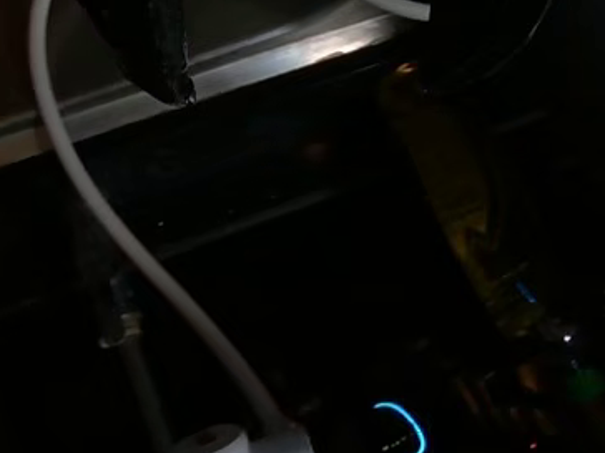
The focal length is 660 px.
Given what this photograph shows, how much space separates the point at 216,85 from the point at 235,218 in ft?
0.400

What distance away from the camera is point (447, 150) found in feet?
1.638

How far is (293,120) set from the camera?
50.3 cm

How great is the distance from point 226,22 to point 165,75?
0.357 metres

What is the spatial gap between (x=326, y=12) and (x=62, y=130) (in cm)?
19.0

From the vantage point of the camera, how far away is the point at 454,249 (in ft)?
1.569

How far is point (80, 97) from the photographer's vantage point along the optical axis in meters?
0.413

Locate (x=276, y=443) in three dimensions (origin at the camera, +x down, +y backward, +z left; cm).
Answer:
(9.5, -29.3, 1.2)

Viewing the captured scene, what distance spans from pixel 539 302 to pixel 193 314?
242 mm

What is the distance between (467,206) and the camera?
0.490 metres

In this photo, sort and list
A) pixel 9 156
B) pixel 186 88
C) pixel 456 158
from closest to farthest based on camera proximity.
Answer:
1. pixel 186 88
2. pixel 9 156
3. pixel 456 158

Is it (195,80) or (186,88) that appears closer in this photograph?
(186,88)

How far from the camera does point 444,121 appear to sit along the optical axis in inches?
19.89

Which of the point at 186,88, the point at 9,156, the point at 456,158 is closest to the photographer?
the point at 186,88

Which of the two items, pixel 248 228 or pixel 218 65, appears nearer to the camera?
pixel 218 65

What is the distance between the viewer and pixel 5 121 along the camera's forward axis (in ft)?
1.320

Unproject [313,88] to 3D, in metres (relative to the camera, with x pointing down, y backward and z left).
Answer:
(-0.100, -0.480, -0.007)

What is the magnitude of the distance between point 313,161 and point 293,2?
141mm

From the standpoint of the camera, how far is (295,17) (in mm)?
434

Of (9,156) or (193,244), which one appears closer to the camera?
(9,156)

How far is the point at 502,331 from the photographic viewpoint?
469 millimetres

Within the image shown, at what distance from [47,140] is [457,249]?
29.0 cm

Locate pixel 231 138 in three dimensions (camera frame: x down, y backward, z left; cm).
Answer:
(-6.5, -49.0, 5.3)
